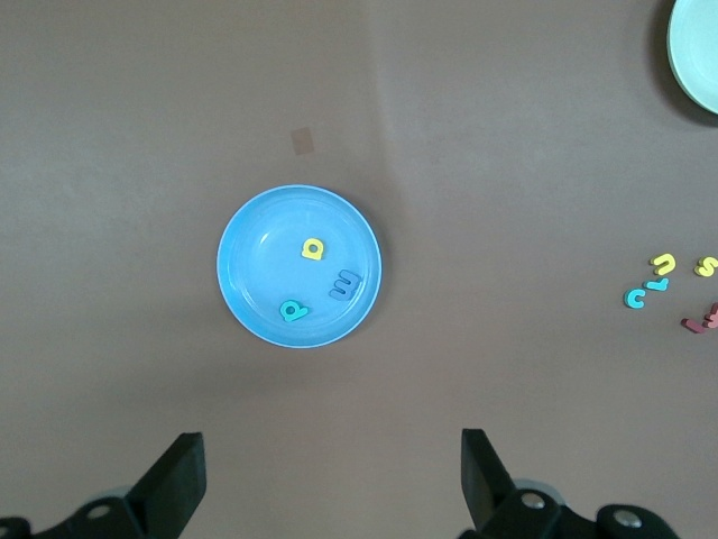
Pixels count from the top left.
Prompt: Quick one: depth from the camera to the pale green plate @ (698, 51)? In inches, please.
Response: about 19.5 in

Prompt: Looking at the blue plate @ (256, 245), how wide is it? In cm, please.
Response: about 19.9 cm

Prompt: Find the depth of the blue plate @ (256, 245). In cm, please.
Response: about 53.6 cm

